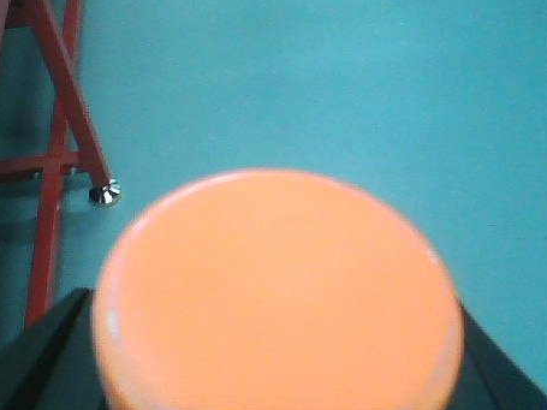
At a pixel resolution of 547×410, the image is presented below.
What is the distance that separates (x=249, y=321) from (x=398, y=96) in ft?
5.25

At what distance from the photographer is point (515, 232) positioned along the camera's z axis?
1.30 metres

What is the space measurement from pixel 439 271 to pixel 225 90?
5.400ft

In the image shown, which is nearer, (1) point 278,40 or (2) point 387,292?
(2) point 387,292

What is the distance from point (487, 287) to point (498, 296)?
0.086 feet

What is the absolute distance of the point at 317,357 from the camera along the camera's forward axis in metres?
0.08

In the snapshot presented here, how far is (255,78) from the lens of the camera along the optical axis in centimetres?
171.6

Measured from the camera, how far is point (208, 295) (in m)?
0.09

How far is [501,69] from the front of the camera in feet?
5.41

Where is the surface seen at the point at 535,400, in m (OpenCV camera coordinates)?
(0.039, 0.029, 0.092)

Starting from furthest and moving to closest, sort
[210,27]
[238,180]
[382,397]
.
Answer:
[210,27] > [238,180] > [382,397]

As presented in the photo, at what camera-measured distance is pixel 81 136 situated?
1279mm

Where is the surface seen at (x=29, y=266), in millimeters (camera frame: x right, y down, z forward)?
(-550, 137, 1339)

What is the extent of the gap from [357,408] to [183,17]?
2.03m

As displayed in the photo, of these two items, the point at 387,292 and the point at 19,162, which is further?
the point at 19,162

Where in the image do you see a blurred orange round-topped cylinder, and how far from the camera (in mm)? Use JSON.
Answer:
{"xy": [278, 302], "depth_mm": 85}

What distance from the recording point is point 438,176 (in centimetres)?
142.2

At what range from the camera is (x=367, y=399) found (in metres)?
0.08
